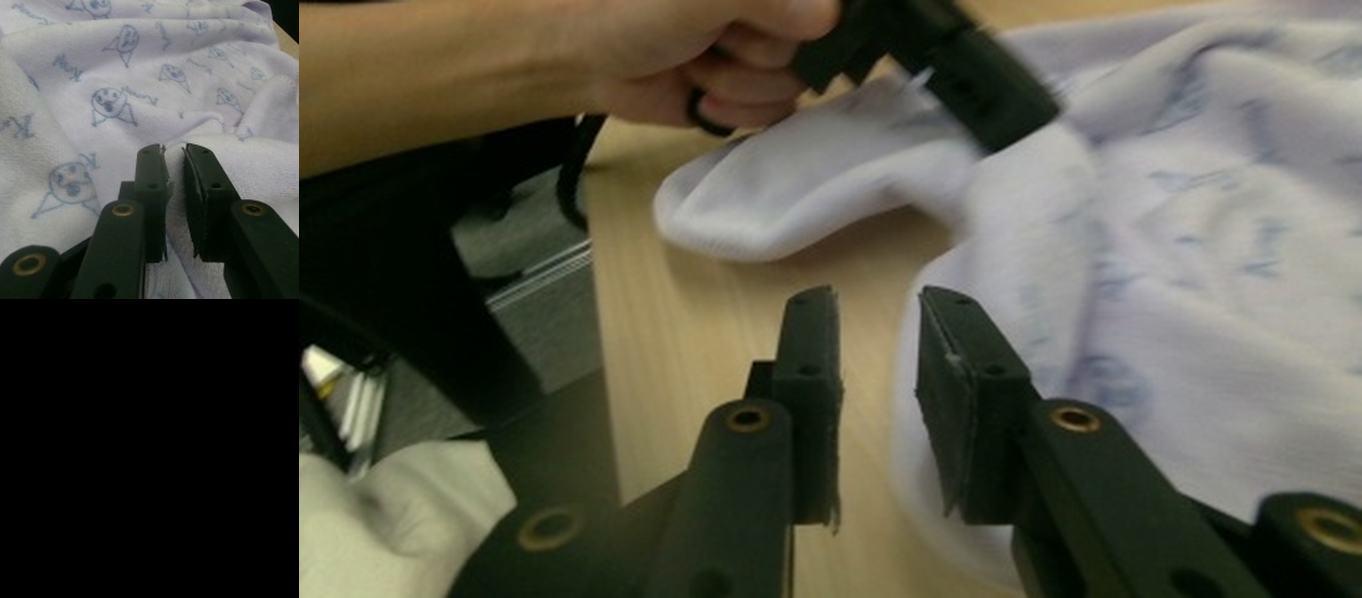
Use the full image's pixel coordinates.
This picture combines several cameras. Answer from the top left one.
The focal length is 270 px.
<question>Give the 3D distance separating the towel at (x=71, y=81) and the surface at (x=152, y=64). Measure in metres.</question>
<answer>0.069 m</answer>
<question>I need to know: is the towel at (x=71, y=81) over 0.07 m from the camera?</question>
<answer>Yes</answer>
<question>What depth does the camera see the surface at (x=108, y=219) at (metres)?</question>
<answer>0.067 m</answer>
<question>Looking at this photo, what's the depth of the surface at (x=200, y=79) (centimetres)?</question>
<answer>22.2 cm</answer>
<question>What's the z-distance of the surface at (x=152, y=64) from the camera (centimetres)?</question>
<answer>20.1 cm</answer>
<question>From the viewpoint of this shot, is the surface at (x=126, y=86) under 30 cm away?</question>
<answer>Yes</answer>
